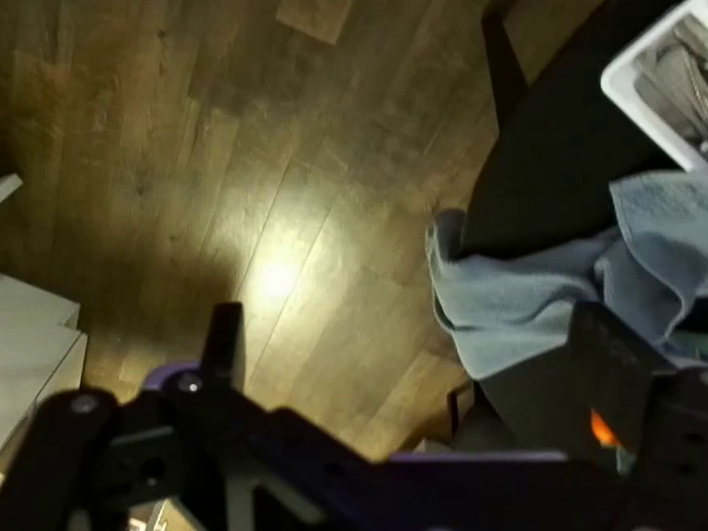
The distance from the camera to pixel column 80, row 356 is 187 cm.
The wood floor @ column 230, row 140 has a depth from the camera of 139 cm.
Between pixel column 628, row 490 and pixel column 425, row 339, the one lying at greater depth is pixel column 425, row 339.
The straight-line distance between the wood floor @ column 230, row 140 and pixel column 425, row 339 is 77 cm.
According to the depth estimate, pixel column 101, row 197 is 153 cm from the camera.
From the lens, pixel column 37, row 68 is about 133 cm away.
